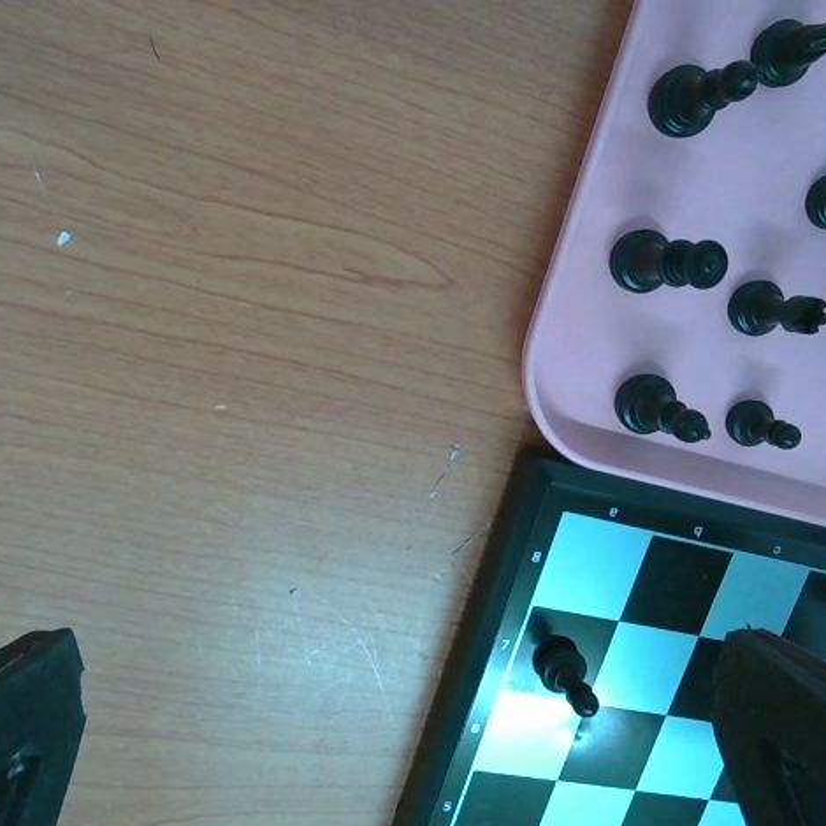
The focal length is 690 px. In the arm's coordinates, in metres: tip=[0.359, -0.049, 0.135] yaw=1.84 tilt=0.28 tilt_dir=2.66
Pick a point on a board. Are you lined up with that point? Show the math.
Board: at (633, 570)
Going straight down, the gripper lands at: (324, 447)
Error right in the picture ≈ 0.097 m
Error up in the picture ≈ -0.042 m
Picture right, in the arm's axes = (cos(yaw), sin(yaw)) = (cos(1.84), sin(1.84)) = (-0.266, 0.964)
Picture up, in the arm's axes = (-sin(yaw), cos(yaw)) = (-0.964, -0.266)
Move = error right · picture right + error up · picture up = 0.097 · (-0.266, 0.964) + (-0.042) · (-0.964, -0.266) = (0.015, 0.105) m
New position = tip + move = (0.359, -0.049) + (0.015, 0.105) = (0.374, 0.056) m
Length of the move = √(0.015² + 0.105²) = 0.106 m
Lined up (within 0.02 m)? 0.106 ≥ 0.02, so no
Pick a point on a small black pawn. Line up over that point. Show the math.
Small black pawn: at (684, 101)
Going straight down, the gripper lands at: (324, 447)
Error right in the picture ≈ 0.103 m
Error up in the picture ≈ 0.099 m
Picture right, in the arm's axes = (cos(yaw), sin(yaw)) = (cos(1.84), sin(1.84)) = (-0.266, 0.964)
Picture up, in the arm's axes = (-sin(yaw), cos(yaw)) = (-0.964, -0.266)
Move = error right · picture right + error up · picture up = 0.103 · (-0.266, 0.964) + 0.099 · (-0.964, -0.266) = (-0.123, 0.073) m
New position = tip + move = (0.359, -0.049) + (-0.123, 0.073) = (0.236, 0.024) m
Length of the move = √((-0.123)² + 0.073²) = 0.143 m
Lined up before moving (within 0.02 m)? 0.143 ≥ 0.02, so no
